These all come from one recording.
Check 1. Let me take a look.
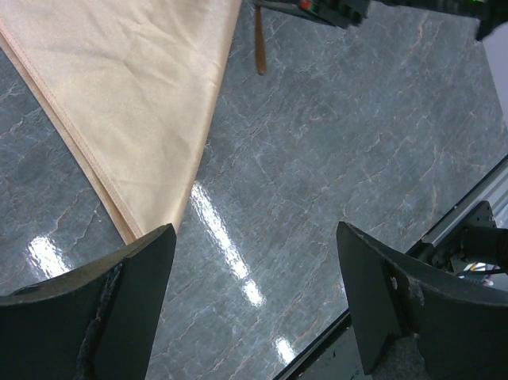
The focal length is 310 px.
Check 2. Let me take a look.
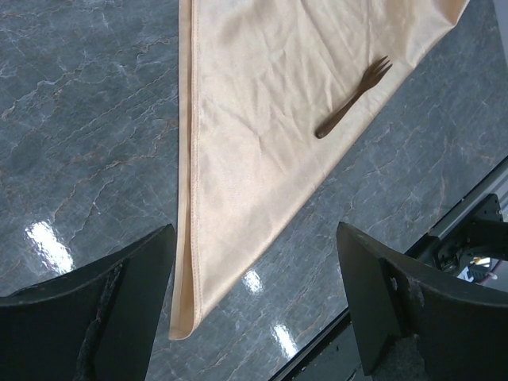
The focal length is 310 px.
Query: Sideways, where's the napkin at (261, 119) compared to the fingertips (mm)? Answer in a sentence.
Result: Compared with the fingertips, the napkin at (261, 119) sits off to the side by 6 mm right.
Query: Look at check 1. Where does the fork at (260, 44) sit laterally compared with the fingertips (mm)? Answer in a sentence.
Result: Relative to the jaws, the side-to-side position of the fork at (260, 44) is 4 mm right.
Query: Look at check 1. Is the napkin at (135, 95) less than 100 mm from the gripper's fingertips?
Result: no
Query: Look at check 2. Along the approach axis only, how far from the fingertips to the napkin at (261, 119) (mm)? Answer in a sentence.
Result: The approach depth from the fingertips to the napkin at (261, 119) is about 202 mm.
